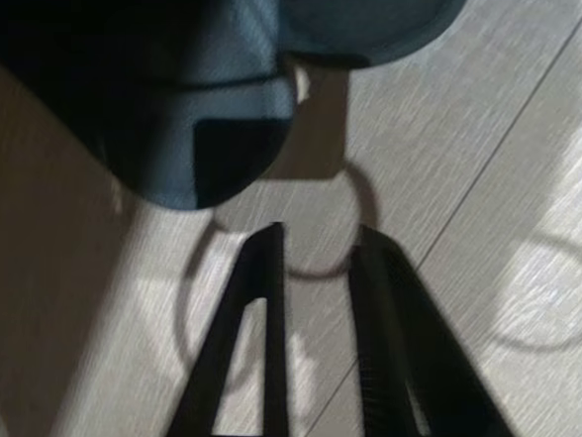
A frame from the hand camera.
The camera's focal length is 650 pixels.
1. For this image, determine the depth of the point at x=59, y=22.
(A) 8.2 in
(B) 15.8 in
(A)
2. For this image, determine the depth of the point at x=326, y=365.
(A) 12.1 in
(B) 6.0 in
(A)
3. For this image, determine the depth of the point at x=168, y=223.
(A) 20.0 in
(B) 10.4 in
(B)
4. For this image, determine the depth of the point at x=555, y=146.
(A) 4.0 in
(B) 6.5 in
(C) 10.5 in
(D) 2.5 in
(C)
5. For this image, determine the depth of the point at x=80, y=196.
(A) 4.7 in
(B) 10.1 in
(B)
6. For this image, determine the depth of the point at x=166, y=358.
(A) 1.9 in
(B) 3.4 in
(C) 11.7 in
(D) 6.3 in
(C)
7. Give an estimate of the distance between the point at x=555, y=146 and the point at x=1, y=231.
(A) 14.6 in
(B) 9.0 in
(B)
